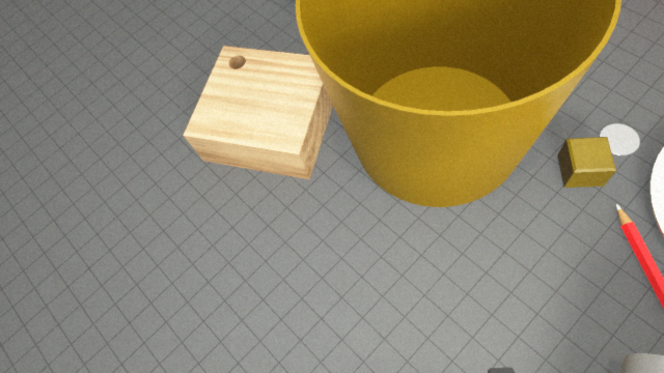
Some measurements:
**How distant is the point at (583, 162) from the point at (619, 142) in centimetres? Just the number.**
4.8

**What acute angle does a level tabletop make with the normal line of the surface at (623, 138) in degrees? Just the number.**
90

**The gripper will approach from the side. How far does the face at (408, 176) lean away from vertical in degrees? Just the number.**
7

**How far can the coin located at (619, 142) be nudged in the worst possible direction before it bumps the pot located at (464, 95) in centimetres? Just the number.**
4.8

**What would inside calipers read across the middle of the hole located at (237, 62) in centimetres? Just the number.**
1.3

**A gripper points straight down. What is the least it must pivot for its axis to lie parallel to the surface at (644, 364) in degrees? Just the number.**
23

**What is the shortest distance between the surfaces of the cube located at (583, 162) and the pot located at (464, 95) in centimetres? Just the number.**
2.0

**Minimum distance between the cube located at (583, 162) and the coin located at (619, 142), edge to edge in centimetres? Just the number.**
0.7

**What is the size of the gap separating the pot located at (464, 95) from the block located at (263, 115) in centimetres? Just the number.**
1.7

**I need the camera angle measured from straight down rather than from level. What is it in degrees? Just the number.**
27

